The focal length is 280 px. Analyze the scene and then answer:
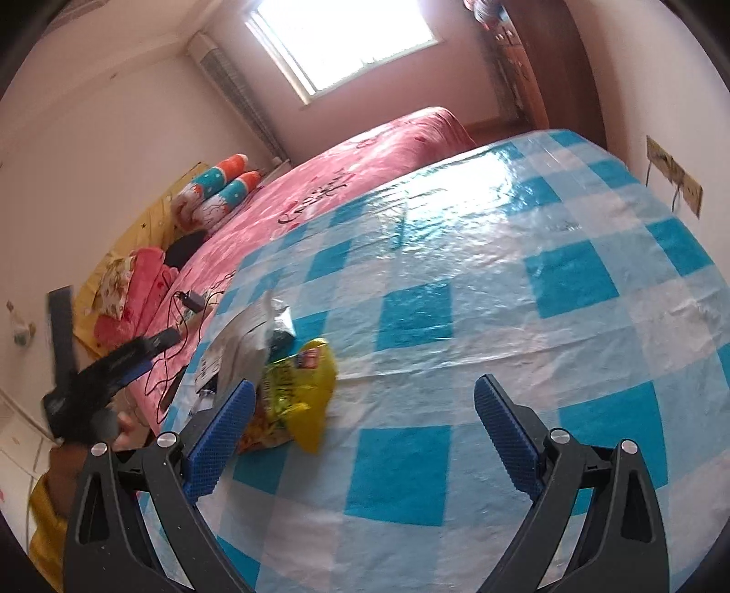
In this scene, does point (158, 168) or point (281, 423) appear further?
point (158, 168)

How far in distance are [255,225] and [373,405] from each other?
1.119 meters

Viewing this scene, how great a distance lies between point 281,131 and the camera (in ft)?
8.199

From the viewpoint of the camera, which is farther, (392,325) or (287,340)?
(287,340)

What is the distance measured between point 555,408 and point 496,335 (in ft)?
0.193

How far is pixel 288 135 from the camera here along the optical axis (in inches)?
99.00

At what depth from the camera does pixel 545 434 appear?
6.7 cm

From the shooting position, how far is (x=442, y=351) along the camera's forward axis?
16.9 centimetres

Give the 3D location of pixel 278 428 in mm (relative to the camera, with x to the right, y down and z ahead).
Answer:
(-59, 85, 169)

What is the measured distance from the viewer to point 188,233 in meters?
1.855

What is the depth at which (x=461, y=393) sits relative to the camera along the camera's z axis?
14.4 centimetres

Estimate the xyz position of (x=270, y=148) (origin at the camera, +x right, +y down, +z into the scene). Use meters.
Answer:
(-1.057, -1.680, 2.602)

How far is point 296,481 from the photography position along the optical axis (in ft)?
0.507

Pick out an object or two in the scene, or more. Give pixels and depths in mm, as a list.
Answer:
- wrappers (292, 388): 175 mm
- desk (502, 283): 177 mm

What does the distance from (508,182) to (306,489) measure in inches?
12.67

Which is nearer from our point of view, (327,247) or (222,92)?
(327,247)

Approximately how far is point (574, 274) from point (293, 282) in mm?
297

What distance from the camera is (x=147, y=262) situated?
1.349 metres
